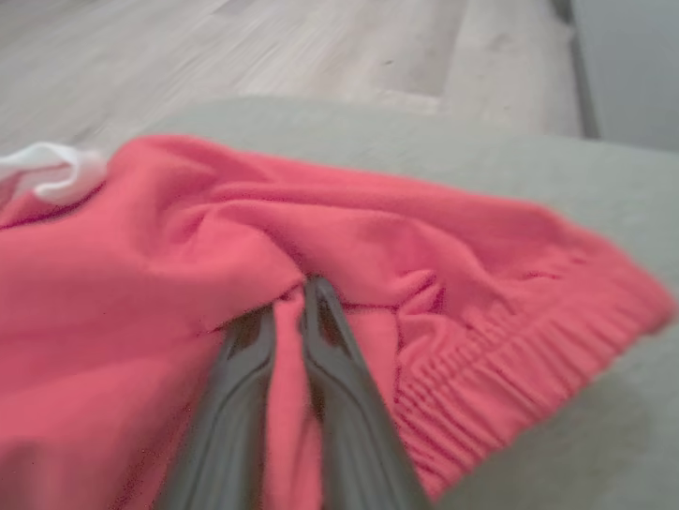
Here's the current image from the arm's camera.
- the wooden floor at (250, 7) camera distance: 1389mm
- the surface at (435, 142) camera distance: 239mm
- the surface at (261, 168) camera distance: 149mm
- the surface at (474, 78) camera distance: 1119mm
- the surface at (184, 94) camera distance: 993mm
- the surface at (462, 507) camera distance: 110mm
